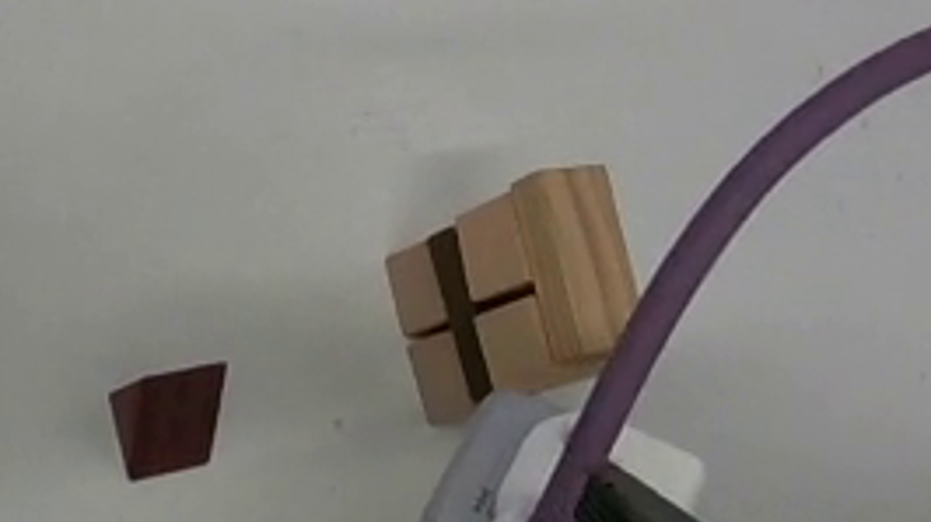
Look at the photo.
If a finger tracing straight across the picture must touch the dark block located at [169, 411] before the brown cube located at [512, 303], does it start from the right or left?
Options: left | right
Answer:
left
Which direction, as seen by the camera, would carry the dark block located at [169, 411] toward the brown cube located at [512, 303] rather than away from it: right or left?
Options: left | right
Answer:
right
